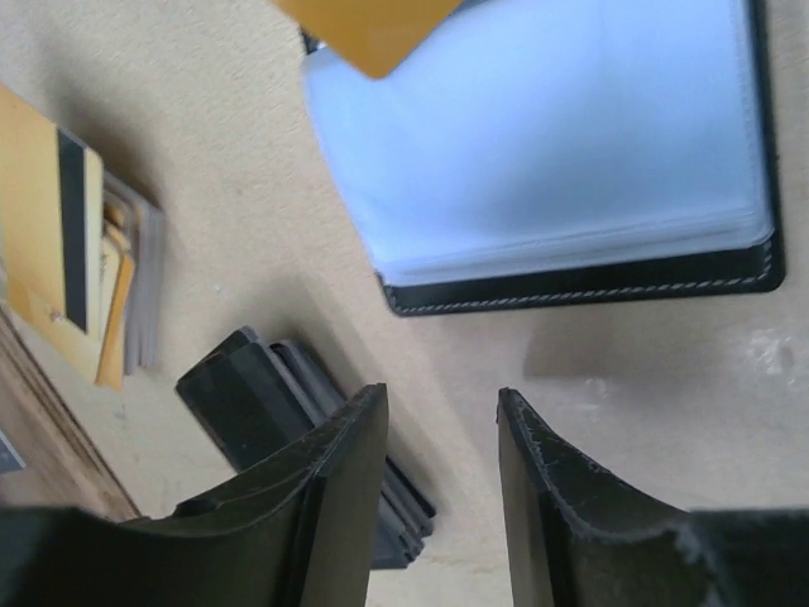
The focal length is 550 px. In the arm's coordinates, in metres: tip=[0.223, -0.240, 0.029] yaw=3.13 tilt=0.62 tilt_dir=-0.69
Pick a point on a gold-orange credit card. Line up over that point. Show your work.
Gold-orange credit card: at (373, 30)
Where the gripper would land: (474, 363)
Gap right in the picture ≈ -0.011 m
Gap up in the picture ≈ 0.090 m
Picture right, in the arm's axes = (cos(yaw), sin(yaw)) = (cos(3.13), sin(3.13)) = (-1.000, 0.012)
Picture up, in the arm's axes = (-sin(yaw), cos(yaw)) = (-0.012, -1.000)
Move = gap right × picture right + gap up × picture up = -0.011 × (-1.000, 0.012) + 0.090 × (-0.012, -1.000) = (0.010, -0.090) m
Goal = tip + move = (0.223, -0.240) + (0.010, -0.090) = (0.233, -0.330) m
Distance to move = √(0.010² + (-0.090)²) = 0.091 m
Lined up to begin with (within 0.02 m)? 0.091 ≥ 0.02, so no
